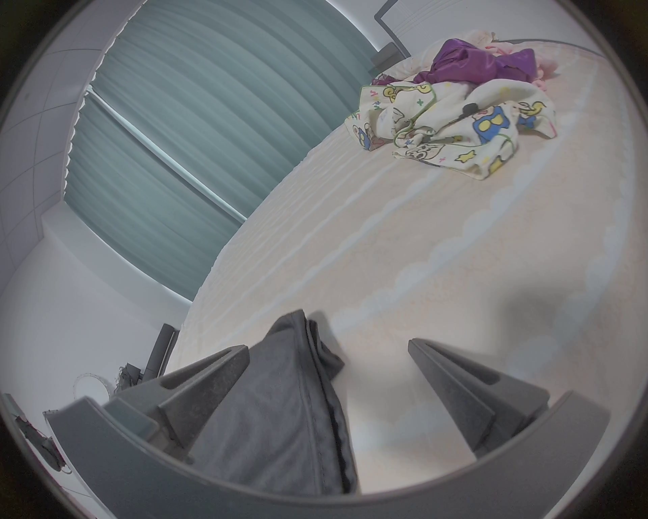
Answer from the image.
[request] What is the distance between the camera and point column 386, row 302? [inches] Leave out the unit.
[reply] 4
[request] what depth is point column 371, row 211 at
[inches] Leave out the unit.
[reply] 7
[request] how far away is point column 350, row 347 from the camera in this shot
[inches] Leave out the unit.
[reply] 4
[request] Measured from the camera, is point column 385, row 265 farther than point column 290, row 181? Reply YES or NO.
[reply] NO
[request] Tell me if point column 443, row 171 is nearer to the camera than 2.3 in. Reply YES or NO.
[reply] NO
